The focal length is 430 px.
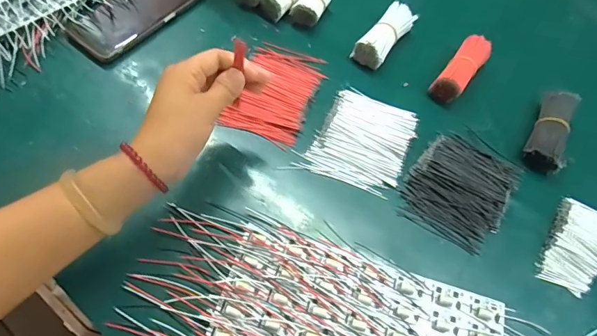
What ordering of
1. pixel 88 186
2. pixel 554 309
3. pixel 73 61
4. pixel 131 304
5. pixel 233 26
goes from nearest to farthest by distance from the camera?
1. pixel 88 186
2. pixel 131 304
3. pixel 554 309
4. pixel 73 61
5. pixel 233 26

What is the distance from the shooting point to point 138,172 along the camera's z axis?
1.085 feet

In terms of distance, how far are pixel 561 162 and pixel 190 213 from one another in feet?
1.236

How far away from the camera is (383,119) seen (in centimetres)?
46.9

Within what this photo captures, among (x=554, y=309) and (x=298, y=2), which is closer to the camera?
(x=554, y=309)

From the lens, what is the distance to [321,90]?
0.493 metres

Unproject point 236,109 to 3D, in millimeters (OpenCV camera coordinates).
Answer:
(-69, -64, 468)

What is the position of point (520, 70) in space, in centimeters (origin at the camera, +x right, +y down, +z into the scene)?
(27.6, -12.1, 54.6)

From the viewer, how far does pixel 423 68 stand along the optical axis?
52.9 cm

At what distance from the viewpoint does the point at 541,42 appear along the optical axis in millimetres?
574

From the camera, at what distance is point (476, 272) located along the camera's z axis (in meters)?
0.414

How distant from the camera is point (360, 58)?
1.673 feet

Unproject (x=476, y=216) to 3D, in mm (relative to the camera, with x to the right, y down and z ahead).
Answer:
(173, 48, 427)

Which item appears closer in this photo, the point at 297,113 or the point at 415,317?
the point at 415,317

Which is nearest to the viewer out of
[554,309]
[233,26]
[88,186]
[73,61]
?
[88,186]

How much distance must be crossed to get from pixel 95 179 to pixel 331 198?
0.721ft

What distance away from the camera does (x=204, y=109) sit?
350 millimetres

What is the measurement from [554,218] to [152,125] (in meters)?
0.396

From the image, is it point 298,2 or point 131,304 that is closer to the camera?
point 131,304

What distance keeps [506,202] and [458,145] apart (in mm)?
76

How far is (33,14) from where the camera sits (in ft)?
1.589

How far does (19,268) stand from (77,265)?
0.070 m

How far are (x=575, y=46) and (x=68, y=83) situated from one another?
24.68 inches
